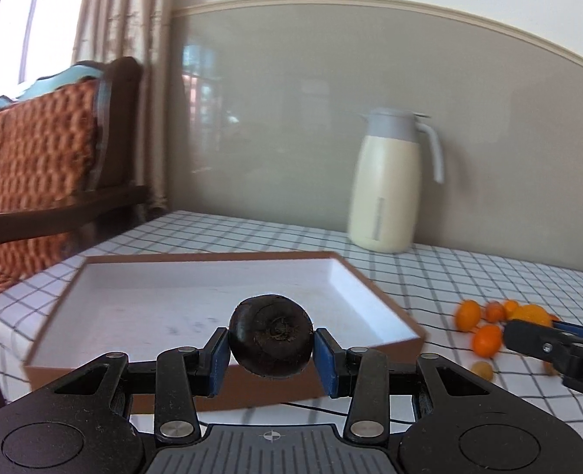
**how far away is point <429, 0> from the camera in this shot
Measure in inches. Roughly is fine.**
23 in

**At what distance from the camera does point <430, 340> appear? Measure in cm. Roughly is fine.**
33 cm

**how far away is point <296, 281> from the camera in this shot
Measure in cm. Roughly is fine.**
44 cm

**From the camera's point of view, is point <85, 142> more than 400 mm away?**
Yep

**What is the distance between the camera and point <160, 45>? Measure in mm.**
685 mm

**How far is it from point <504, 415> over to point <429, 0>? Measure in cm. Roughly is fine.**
86 cm

